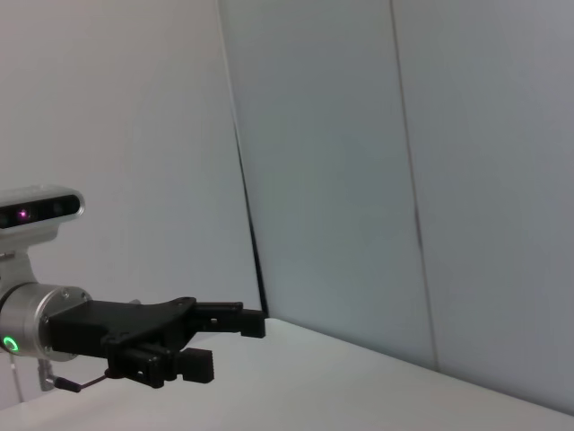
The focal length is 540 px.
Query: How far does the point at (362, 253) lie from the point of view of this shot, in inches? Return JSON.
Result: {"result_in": 29.6}
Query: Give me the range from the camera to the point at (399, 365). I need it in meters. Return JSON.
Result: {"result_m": 0.713}
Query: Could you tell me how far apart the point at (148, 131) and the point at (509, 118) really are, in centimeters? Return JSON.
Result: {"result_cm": 55.1}
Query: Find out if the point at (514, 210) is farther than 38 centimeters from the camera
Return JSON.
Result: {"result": true}
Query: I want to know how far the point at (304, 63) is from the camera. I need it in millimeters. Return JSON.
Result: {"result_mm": 762}
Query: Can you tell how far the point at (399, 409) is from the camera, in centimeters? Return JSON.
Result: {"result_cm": 60.1}
